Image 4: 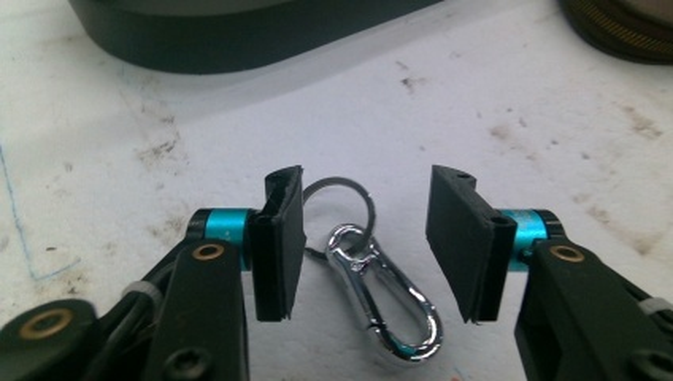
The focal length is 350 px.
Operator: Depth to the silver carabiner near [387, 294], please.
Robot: I'd say 4.5 inches.
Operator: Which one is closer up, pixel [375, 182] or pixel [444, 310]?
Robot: Pixel [444, 310] is closer.
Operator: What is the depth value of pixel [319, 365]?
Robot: Maybe 4.0 inches.
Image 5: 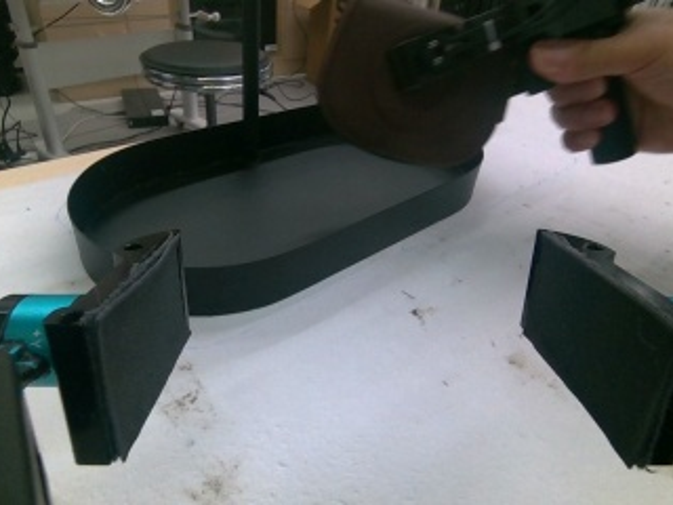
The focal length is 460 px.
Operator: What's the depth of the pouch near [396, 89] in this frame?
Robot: It's roughly 10.1 inches from the lens.
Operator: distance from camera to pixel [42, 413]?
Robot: That's 6.6 inches.
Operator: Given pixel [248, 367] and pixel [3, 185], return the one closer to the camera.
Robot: Pixel [248, 367].
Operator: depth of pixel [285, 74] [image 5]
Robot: It's 110.6 inches away.
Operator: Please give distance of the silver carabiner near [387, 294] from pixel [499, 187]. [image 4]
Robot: It's about 2.7 inches.
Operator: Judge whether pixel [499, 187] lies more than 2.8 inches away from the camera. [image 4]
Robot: yes
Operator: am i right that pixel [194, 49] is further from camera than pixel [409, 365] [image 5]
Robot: yes
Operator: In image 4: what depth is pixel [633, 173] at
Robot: Pixel [633, 173] sits about 6.0 inches away.
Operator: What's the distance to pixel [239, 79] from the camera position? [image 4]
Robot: It's 6.7 inches away.
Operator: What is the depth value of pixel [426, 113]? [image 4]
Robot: Its depth is about 6.5 inches.
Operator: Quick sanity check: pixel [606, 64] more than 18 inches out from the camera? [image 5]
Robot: no
